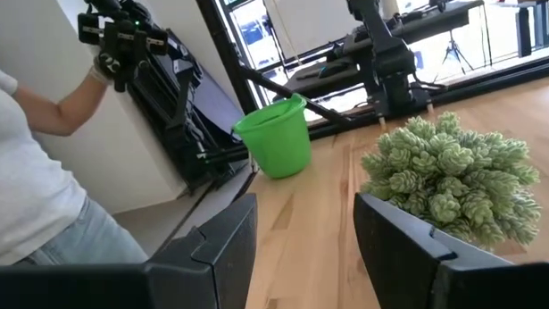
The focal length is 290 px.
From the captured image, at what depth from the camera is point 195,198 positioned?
3227 millimetres

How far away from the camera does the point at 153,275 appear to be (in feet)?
0.12

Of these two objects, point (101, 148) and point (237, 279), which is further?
point (101, 148)

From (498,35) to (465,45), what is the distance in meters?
0.33

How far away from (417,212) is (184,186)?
11.440ft

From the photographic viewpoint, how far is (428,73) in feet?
10.87

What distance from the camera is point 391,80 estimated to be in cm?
66.5

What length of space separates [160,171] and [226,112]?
1.01 meters

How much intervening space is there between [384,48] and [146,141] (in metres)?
2.99

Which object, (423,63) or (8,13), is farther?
(423,63)

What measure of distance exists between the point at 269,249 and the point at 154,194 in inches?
130.17

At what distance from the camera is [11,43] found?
8.930 feet

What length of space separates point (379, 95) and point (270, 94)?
1.017 feet

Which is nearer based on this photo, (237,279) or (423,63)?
(237,279)

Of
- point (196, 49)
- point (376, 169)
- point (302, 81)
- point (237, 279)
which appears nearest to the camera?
point (237, 279)

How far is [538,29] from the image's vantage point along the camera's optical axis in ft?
9.30

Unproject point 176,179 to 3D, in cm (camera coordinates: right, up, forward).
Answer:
(-114.7, -28.7, 341.0)

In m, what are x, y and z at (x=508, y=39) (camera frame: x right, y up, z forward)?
(2.274, 1.116, 2.709)

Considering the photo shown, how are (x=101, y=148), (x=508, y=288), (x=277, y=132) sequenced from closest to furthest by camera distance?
(x=508, y=288), (x=277, y=132), (x=101, y=148)

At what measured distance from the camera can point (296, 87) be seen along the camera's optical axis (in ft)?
3.92

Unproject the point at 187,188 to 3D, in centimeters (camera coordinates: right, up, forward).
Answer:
(-105.8, -41.6, 352.8)

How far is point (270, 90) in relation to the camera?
28.92 inches

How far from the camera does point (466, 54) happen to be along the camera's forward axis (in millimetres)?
3093
